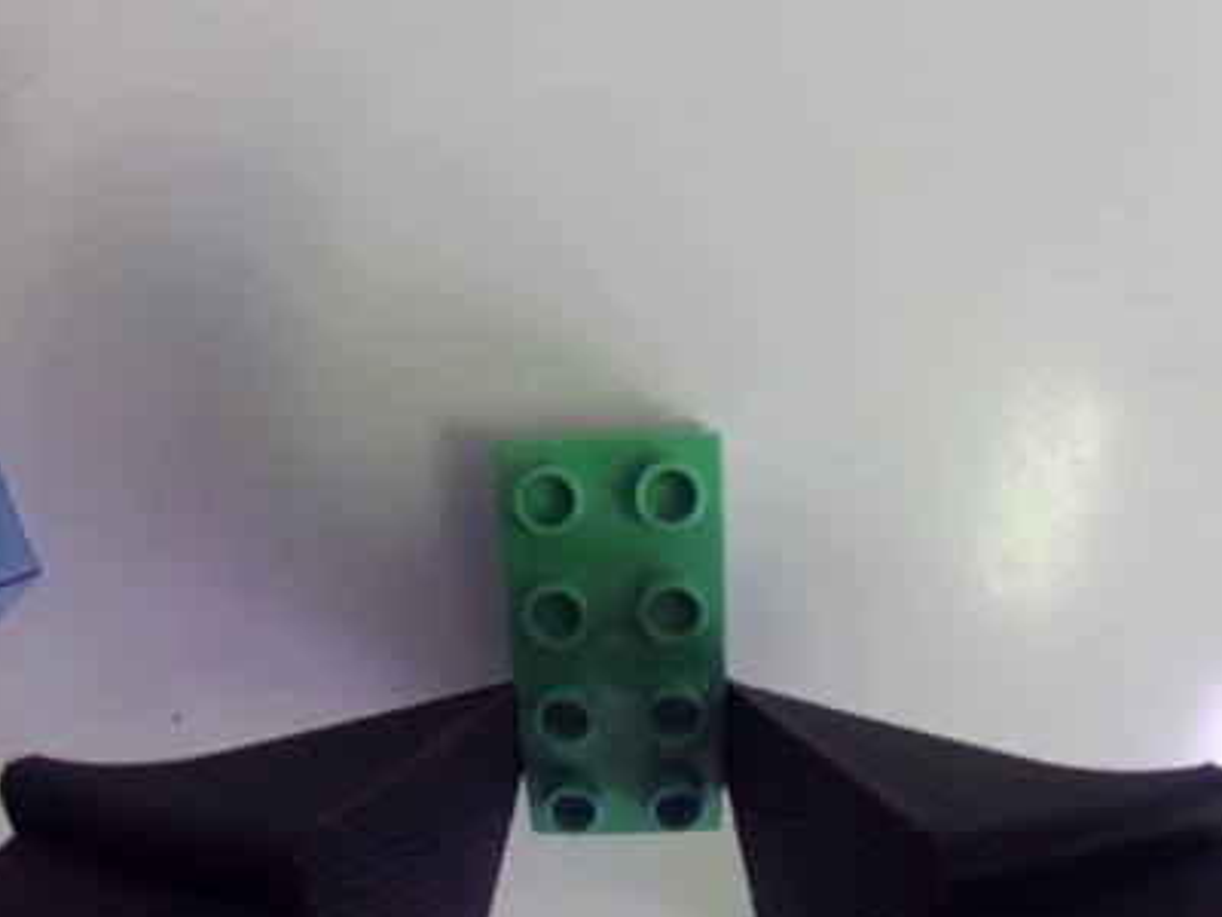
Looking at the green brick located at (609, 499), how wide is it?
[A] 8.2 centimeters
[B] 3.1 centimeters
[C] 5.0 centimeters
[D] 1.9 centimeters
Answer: [B] 3.1 centimeters
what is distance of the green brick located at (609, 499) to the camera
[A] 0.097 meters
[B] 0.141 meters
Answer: [A] 0.097 meters
